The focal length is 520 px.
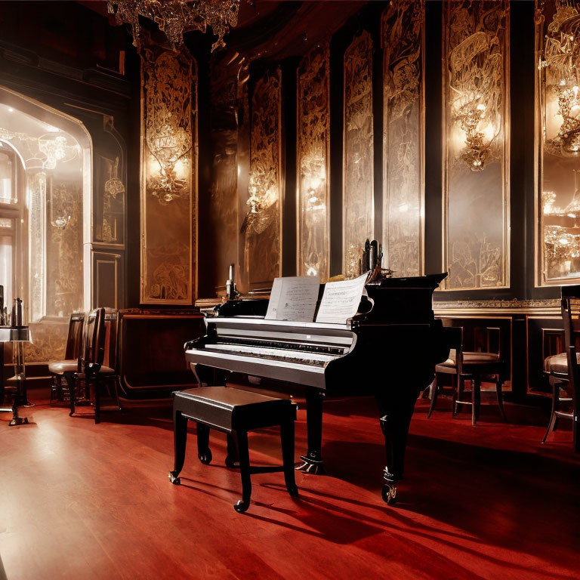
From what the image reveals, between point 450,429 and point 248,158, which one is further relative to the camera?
point 248,158

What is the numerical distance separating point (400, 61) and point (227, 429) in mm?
5121

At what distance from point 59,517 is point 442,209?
15.4ft

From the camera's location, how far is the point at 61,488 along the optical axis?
2957mm

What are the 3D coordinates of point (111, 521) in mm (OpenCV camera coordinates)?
(-848, 1099, 2465)

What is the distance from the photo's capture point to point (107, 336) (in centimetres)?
618

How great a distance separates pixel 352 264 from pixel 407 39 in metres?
2.72

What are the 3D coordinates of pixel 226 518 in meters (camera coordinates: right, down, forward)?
(-0.30, 1.10, 2.50)

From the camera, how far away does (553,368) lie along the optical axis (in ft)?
12.8

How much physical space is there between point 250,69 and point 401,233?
149 inches

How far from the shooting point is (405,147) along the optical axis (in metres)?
6.09

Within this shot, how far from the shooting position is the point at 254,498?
2.77m

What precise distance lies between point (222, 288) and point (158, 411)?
231 centimetres

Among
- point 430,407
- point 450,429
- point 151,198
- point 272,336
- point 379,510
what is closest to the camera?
point 379,510

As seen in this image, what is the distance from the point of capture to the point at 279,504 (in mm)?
2676

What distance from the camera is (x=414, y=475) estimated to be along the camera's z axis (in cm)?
317

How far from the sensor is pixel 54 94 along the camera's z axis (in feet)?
21.3

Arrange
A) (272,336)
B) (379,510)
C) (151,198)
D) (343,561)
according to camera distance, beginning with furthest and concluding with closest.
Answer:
(151,198)
(272,336)
(379,510)
(343,561)

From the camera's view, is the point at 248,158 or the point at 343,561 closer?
the point at 343,561

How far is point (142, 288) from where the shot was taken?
22.3 ft

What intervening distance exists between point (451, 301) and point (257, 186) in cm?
357

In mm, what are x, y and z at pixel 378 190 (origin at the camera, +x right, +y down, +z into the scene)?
(1092, -1223, 6391)
